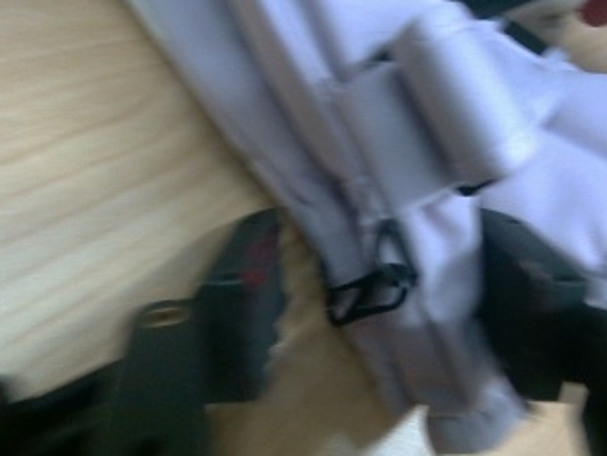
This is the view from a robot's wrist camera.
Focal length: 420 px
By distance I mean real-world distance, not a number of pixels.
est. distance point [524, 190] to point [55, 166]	13 cm
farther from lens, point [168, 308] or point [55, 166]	Point [55, 166]
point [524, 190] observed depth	13 cm
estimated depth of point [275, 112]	10 cm
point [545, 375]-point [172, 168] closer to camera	Point [545, 375]
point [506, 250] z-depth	8 cm
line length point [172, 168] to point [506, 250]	8 cm
